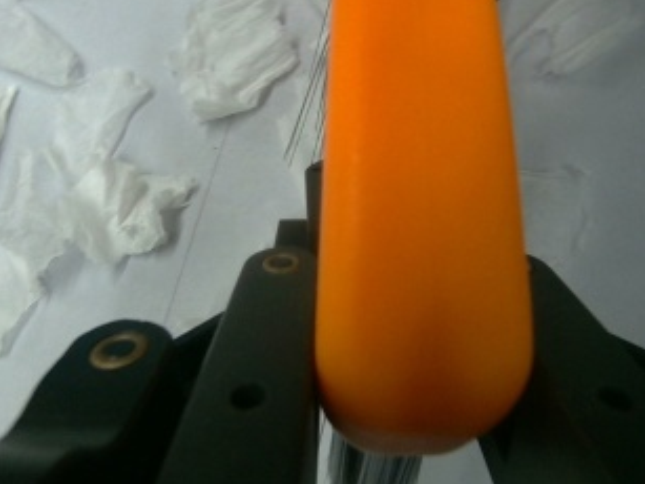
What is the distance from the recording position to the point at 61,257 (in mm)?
190

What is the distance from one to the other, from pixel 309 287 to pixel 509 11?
0.143 meters

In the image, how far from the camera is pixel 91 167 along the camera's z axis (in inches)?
7.50

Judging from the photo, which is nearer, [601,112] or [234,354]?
[234,354]

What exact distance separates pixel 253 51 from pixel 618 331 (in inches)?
6.50

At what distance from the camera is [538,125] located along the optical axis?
0.512 ft

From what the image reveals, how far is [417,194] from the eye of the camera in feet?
0.207

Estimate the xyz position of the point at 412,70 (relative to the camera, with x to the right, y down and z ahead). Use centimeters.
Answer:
(1.4, -2.6, 6.7)

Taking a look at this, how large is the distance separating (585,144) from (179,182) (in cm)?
15.0

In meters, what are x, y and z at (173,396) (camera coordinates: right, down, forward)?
(-0.022, 0.023, 0.068)

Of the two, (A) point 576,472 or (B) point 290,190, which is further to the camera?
(B) point 290,190

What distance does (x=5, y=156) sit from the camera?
7.97 inches

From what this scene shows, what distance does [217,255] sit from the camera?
176 millimetres

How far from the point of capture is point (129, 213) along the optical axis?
7.21 inches

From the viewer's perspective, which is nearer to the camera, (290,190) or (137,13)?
(290,190)

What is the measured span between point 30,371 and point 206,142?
4.57 inches

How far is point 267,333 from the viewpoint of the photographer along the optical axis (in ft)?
0.226

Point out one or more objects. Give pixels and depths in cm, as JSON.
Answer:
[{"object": "orange brush handle", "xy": [421, 217], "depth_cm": 6.3}]
